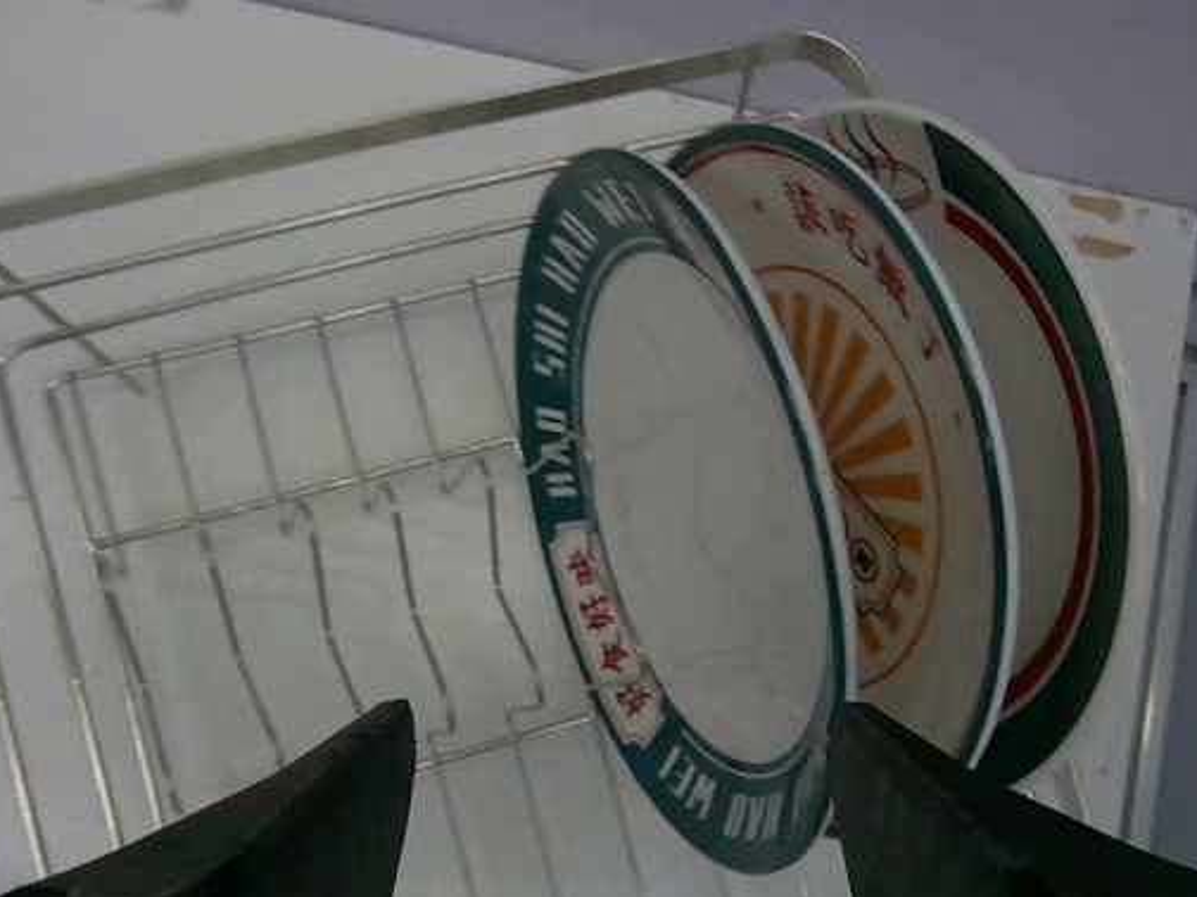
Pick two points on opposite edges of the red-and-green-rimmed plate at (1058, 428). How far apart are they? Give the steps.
Real span ≈ 13.6 cm
Edge pixels: (921, 111), (1087, 705)
Span in pixels = √((1087 - 921)² + (705 - 111)²) = 617 px
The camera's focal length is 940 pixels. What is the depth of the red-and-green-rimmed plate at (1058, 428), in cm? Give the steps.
Depth = focal length × real span / span in pixels = 940 × 13.6 / 617 = 20.7 cm
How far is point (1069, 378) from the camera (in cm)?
20.0
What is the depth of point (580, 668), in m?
0.353
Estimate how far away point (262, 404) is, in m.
0.362
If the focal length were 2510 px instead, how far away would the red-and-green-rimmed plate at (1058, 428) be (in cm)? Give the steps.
Depth = focal length × real span / span in pixels = 2510 × 13.6 / 617 = 55.3 cm
